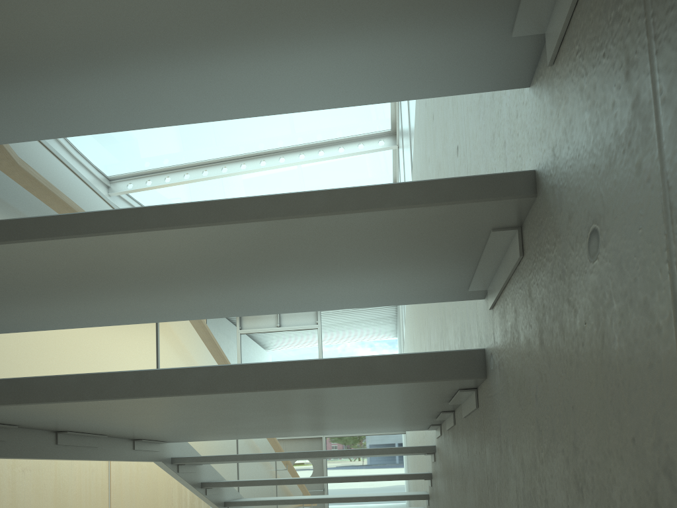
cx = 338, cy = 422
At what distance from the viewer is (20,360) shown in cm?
201

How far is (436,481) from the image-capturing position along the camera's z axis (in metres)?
3.16

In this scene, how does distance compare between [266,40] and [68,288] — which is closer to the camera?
[266,40]

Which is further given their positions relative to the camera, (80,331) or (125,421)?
(80,331)

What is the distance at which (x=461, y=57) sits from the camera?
72 centimetres

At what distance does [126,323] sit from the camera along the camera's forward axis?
1.33 metres

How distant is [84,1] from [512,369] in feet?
2.59

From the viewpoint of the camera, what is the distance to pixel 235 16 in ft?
2.11

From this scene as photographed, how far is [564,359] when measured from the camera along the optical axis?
0.69 meters

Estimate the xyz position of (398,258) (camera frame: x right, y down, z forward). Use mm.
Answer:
(106, -288, 986)

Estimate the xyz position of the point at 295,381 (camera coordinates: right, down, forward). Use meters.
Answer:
(-0.10, -0.10, 1.32)

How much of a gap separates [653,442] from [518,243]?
51 cm

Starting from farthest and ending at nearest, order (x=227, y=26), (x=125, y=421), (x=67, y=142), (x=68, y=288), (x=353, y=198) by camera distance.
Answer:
(x=67, y=142), (x=125, y=421), (x=68, y=288), (x=353, y=198), (x=227, y=26)

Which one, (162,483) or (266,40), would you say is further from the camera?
(162,483)

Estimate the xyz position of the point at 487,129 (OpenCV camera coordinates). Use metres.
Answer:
(0.30, -0.58, 1.12)

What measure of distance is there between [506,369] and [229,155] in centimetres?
857

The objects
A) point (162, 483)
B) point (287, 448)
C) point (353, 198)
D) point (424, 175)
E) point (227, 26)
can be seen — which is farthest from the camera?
point (287, 448)

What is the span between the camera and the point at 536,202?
783mm

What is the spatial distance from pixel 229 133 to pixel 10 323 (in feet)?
25.1

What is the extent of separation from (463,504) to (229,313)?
3.42 ft

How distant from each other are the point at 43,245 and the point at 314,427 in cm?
170

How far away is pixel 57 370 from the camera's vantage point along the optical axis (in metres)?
2.23

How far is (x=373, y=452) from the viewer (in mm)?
3129
